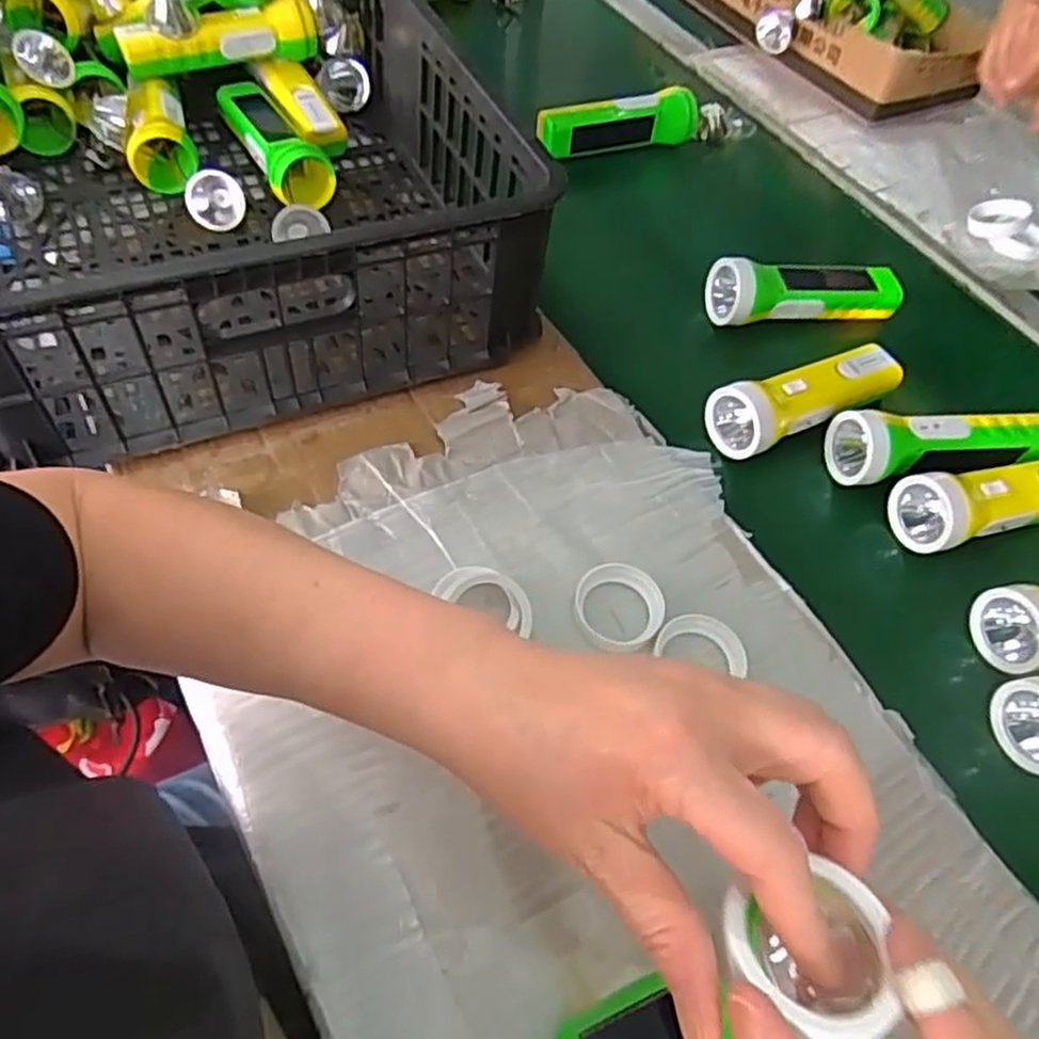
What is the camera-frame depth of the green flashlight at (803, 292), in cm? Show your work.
Edges: (703, 294), (901, 285)
Real size across the view ≈ 16.2 cm
Size in pixels = √((901 - 703)² + (294 - 285)²) = 198 px
Focal length ≈ 770 px
Distance from the camera = focal length × real size / size in pixels = 770 × 16.2 / 198 = 63.0 cm
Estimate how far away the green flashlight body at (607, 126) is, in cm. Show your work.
Edges: (537, 139), (699, 110)
Real size across the view ≈ 15.7 cm
Size in pixels = √((699 - 537)² + (139 - 110)²) = 165 px
Distance from the camera = focal length × real size / size in pixels = 770 × 15.7 / 165 = 73.3 cm
